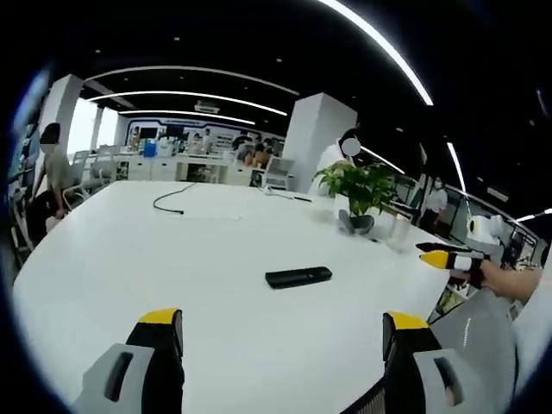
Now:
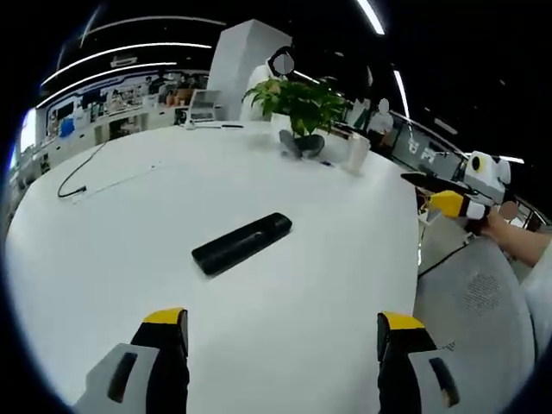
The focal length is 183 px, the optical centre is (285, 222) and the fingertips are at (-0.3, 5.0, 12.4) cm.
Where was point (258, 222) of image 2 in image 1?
[310, 269]
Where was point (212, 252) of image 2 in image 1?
[278, 276]
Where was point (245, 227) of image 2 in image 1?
[301, 269]
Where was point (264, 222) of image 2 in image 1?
[314, 270]
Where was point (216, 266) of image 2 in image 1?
[278, 284]
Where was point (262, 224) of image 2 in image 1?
[313, 271]
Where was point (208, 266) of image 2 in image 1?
[274, 283]
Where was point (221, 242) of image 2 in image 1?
[284, 273]
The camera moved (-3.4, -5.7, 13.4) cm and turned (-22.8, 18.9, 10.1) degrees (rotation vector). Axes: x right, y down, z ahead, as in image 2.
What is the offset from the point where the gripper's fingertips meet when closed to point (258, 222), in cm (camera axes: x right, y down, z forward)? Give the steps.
Same point in image 1: (310, 269)
Lens distortion: too large to triangulate
Estimated depth ≈ 26.4 cm
Right of the camera = (x - centre x) * depth / focal length = (258 - 285) * 26.4 / 183 = -3.9 cm
Down from the camera = (y - centre y) * depth / focal length = (222 - 222) * 26.4 / 183 = 0.0 cm
From the fingertips = (right, down, depth) - fingertips = (-3.9, 0.0, 26.4) - (-0.3, 5.0, 12.4) = (-3.6, -5.0, 14.0) cm
Between the fingers? no
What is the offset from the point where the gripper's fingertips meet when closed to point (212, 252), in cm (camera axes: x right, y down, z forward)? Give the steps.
Same point in image 1: (278, 276)
Lens distortion: small
Corrected for the turn = (278, 276) rotated by (22.8, -18.9, -10.1) degrees = (219, 208)
Disparity in y = 208 - 252 = -44 px
Pixels from centre = 208 - 222 = -14 px
Depth = (focal length * move down - pixels from centre * move ahead) / disparity = (183 * (-5.7) - (-14) * 13.4) / (-44) = (-1043.1 - (-187.6)) / (-44) = -855.5 / (-44) = 19.4 cm
Right of the camera ≈ -8.3 cm
Down from the camera ≈ 3.4 cm
From the fingertips = (right, down, depth) - fingertips = (-8.3, 3.4, 19.4) - (-0.3, 5.0, 12.4) = (-8.0, -1.6, 7.0) cm
Between the fingers? no
